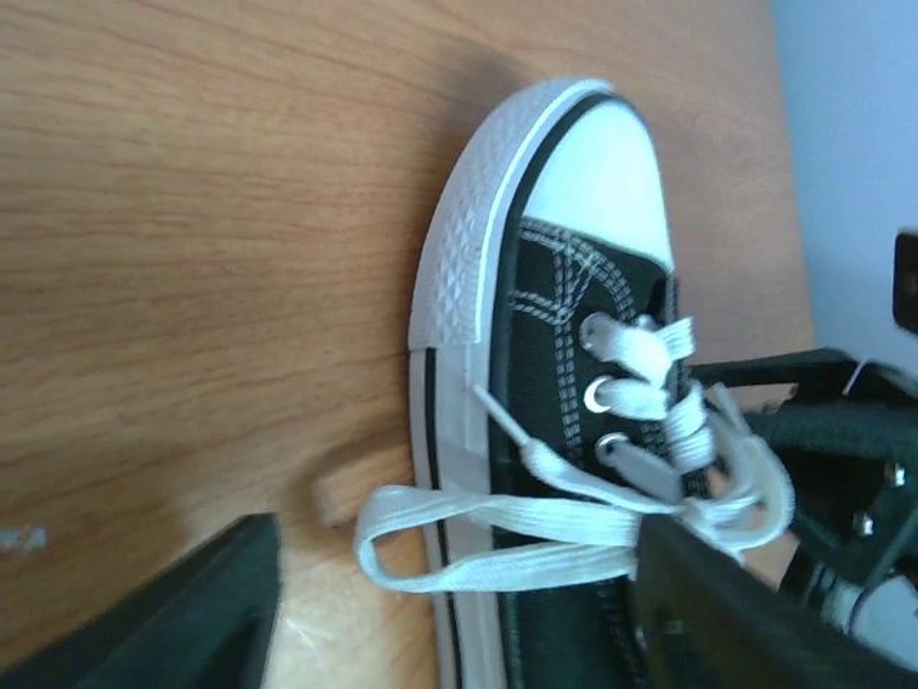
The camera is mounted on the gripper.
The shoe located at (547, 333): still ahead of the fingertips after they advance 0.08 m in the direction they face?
No
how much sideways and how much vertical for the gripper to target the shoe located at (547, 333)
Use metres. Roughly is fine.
0.02 m to the right; 0.02 m up
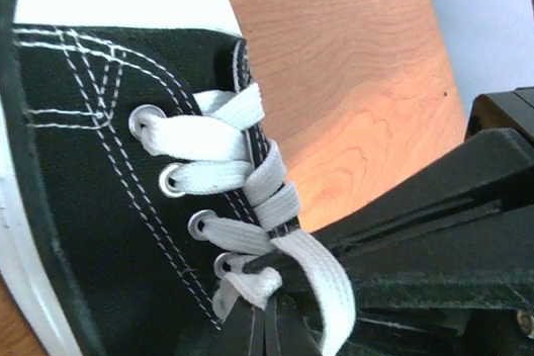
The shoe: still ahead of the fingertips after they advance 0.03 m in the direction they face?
No
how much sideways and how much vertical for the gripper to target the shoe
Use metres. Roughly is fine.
0.04 m to the left; 0.03 m up
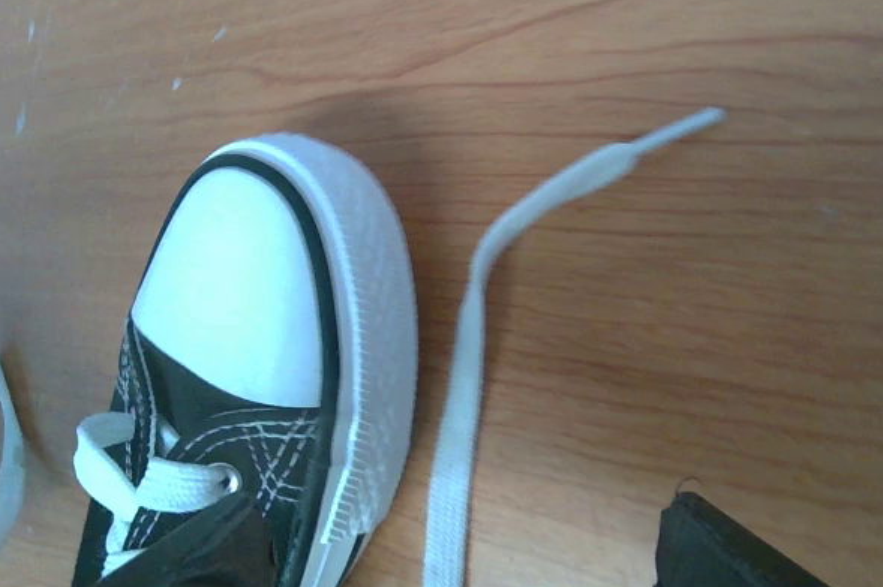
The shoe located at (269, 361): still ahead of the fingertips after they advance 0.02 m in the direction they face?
Yes
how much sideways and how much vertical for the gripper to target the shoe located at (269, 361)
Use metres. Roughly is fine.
0.04 m to the left; 0.01 m up
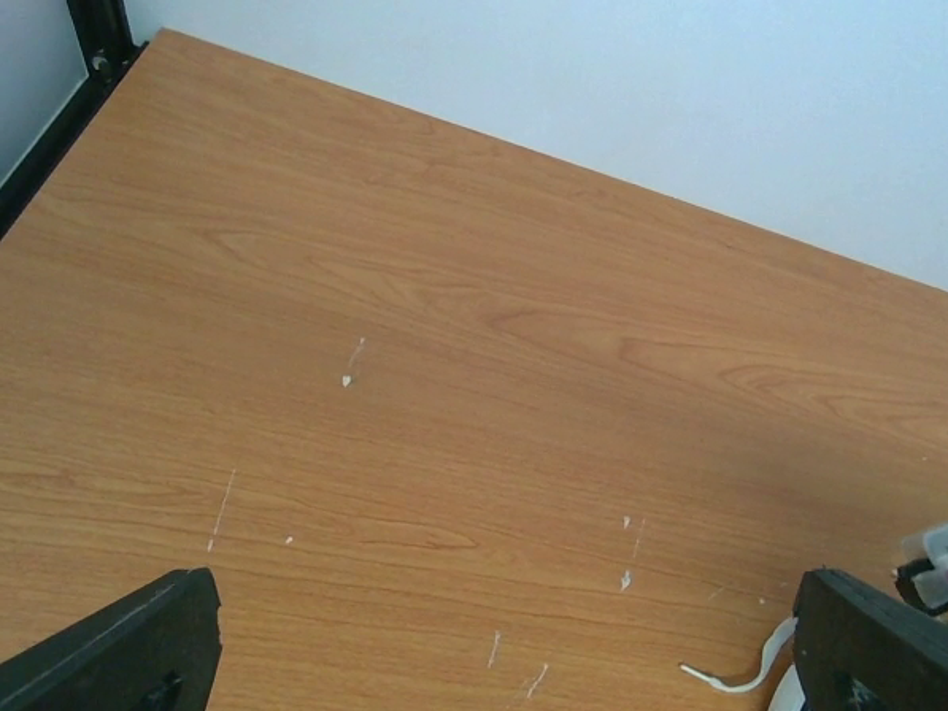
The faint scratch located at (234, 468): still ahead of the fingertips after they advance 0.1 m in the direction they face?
Yes
